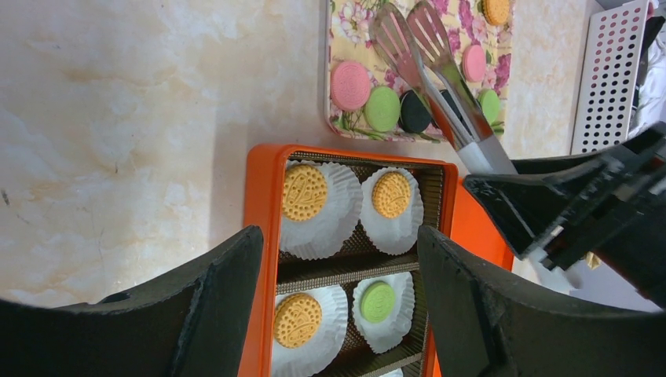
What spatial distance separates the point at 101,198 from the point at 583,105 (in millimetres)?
758

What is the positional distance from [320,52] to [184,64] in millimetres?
117

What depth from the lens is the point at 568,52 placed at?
59.6 cm

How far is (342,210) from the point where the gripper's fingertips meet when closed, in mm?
169

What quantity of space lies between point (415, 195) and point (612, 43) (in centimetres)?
53.3

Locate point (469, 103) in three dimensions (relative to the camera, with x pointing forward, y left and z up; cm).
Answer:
(27.0, -10.4, 6.8)

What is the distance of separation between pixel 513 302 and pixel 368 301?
304mm

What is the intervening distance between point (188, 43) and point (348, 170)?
156 millimetres

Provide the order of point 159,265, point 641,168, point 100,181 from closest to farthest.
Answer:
1. point 641,168
2. point 100,181
3. point 159,265

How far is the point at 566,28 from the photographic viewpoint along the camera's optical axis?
1.901 ft

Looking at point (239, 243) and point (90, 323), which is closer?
point (90, 323)

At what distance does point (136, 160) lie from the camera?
8.96 inches

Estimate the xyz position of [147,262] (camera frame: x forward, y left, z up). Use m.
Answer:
(0.240, 0.136, -0.053)

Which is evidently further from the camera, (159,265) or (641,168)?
(159,265)

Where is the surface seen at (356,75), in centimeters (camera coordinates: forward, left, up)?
(31.5, -1.6, 10.5)

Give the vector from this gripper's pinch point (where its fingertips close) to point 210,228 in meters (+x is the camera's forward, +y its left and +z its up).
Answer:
(0.114, 0.099, -0.011)

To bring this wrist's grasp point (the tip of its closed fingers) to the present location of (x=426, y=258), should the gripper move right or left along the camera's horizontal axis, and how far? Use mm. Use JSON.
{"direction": "right", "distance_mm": 34}

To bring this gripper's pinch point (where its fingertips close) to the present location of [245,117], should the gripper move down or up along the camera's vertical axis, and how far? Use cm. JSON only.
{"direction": "up", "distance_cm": 7.6}

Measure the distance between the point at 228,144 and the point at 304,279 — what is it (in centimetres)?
12.2

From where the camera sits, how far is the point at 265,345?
246 mm

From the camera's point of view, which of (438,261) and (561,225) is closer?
(438,261)

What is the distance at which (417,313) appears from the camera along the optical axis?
1.233 ft

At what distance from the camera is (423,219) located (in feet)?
1.222

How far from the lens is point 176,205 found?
0.246 meters

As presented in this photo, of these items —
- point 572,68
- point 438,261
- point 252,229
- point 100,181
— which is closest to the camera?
point 438,261

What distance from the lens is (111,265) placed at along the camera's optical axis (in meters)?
0.227

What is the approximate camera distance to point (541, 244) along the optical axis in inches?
9.70
